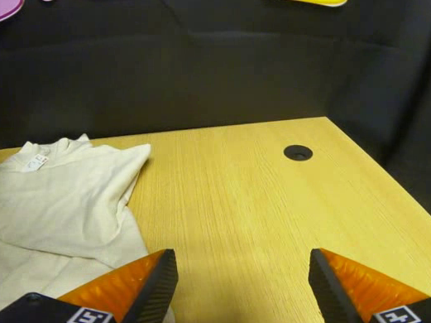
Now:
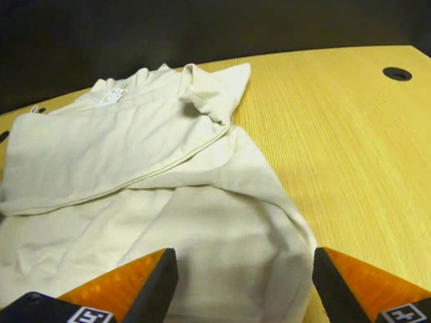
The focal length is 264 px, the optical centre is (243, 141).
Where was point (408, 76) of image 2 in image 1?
[308, 155]
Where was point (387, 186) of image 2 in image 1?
[248, 270]
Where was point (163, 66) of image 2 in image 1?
[82, 137]
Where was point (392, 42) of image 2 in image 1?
[304, 115]
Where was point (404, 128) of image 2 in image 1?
[283, 211]
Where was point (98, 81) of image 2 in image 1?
[26, 143]
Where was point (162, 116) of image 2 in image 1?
[70, 189]
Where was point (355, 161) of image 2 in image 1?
[222, 245]
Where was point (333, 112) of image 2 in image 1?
[216, 194]
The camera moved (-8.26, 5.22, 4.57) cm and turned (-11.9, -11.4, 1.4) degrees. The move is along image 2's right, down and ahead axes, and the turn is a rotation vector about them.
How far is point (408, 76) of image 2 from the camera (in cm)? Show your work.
Same point in image 1: (308, 155)
Lens distortion: too large to triangulate
Depth by eye: about 38.2 cm
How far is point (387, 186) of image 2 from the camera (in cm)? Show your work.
Same point in image 1: (248, 270)
Lens distortion: too large to triangulate
Depth by eye: about 23.6 cm
